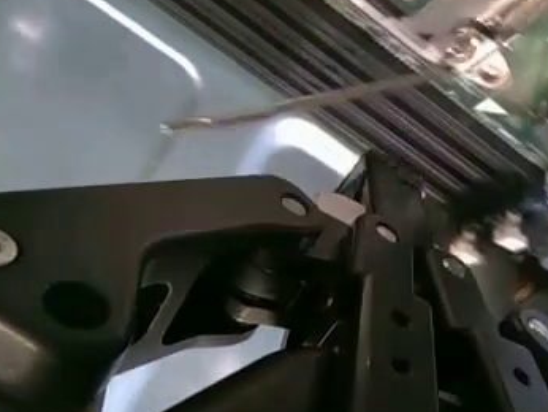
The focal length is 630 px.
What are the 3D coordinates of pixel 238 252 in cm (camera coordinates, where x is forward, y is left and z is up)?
(10.3, 0.6, -0.8)

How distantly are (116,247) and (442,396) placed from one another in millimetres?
50

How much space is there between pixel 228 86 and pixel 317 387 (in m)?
0.130

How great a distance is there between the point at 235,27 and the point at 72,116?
50 millimetres

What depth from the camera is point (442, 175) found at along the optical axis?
0.631 ft

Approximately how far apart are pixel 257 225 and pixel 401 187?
0.159 ft

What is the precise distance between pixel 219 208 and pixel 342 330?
0.028 metres

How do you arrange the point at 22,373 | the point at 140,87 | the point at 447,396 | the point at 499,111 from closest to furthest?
1. the point at 22,373
2. the point at 447,396
3. the point at 499,111
4. the point at 140,87

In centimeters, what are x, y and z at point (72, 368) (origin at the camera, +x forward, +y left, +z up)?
(6.8, 2.1, -1.7)

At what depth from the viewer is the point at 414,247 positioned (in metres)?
0.117

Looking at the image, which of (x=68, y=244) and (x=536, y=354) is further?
(x=536, y=354)

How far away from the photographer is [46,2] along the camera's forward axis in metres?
0.180

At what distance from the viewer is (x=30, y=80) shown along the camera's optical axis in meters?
0.173

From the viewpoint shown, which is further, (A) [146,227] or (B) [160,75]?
(B) [160,75]

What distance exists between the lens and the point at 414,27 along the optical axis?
14.4 cm

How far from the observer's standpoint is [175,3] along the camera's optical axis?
0.181 m

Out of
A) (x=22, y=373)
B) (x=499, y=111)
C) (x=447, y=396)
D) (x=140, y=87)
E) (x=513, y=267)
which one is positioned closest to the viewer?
(x=22, y=373)

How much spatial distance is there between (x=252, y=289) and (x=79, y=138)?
87 millimetres

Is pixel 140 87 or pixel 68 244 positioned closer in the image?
pixel 68 244

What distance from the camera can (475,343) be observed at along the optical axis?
0.296 ft

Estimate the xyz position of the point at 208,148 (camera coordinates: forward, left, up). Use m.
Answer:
(0.187, 0.019, 0.017)

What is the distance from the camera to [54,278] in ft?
0.244

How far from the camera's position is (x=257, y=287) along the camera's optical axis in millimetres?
108
